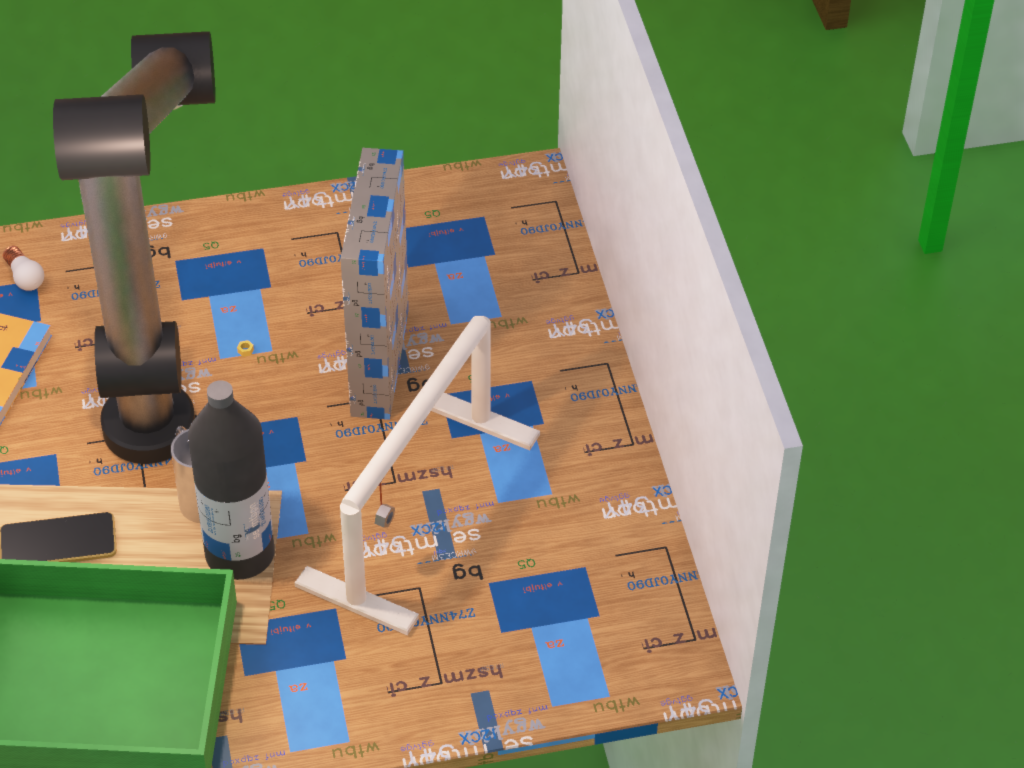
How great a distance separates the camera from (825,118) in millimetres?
4969

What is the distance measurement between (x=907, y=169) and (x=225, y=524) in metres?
2.342

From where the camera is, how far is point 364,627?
2.964m

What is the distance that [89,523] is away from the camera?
3052 millimetres

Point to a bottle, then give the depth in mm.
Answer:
(231,485), 2865 mm

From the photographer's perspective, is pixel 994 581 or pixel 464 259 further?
pixel 994 581

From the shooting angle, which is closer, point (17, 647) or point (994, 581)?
point (17, 647)

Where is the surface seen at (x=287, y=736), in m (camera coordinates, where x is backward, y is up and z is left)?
(-2.859, -0.419, 0.267)

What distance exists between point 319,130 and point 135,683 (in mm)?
2214

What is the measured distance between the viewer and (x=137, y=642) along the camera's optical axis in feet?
9.642

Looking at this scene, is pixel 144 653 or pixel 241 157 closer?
pixel 144 653

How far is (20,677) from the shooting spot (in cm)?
290.4

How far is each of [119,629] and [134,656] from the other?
0.046 m

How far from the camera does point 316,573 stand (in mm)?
3002

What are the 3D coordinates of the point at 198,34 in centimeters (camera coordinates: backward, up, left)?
(-311.2, 45.2, 40.5)

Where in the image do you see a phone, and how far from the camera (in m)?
(60, 538), 3.036 m

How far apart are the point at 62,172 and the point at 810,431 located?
2.005 meters

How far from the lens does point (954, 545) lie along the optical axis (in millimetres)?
4245

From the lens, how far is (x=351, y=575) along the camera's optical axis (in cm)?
292.5
